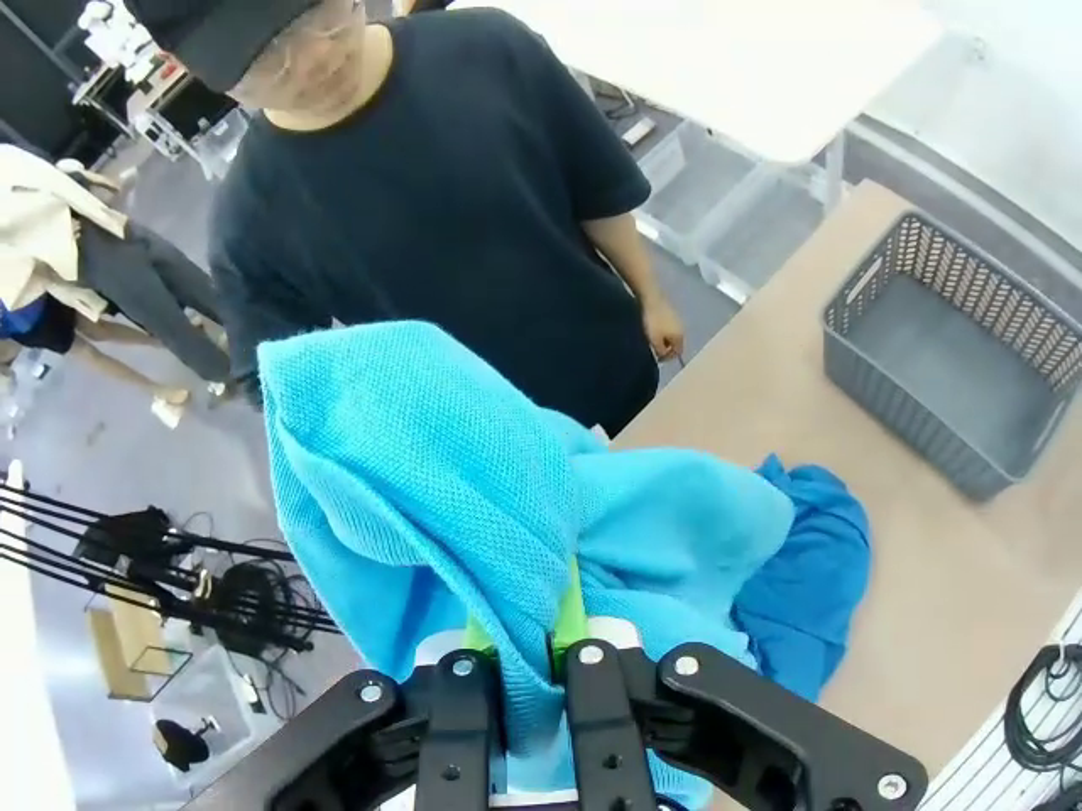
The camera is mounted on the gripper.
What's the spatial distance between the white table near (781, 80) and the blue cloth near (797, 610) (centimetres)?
About 91.1 centimetres.
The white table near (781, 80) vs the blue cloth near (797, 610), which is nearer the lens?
The blue cloth.
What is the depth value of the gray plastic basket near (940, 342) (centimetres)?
About 68.3 centimetres.
